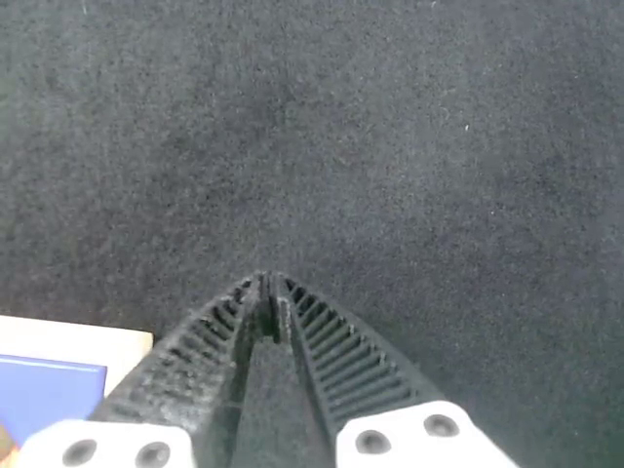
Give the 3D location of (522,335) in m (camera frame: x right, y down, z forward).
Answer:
(0.072, 0.036, 0.149)

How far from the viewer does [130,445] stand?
0.237ft

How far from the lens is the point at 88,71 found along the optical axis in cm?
15.9

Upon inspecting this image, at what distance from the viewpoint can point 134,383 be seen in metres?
0.087

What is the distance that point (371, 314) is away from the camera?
150 mm

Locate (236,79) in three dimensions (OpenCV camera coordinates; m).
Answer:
(-0.025, -0.053, 0.159)

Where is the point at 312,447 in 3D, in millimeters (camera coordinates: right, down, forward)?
(2, 72, 145)

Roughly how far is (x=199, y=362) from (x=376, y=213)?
0.083 m

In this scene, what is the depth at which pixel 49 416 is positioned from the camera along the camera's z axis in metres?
0.140

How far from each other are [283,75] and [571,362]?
139 mm

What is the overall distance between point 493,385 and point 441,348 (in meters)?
0.021

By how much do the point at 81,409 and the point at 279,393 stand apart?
6.3cm

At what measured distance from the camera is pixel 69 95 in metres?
0.158

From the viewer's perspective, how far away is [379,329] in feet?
0.489

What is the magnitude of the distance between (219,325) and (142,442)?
3.5cm

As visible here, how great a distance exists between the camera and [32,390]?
141mm

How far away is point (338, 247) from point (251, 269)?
0.031 metres

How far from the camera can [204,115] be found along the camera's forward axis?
0.516 feet
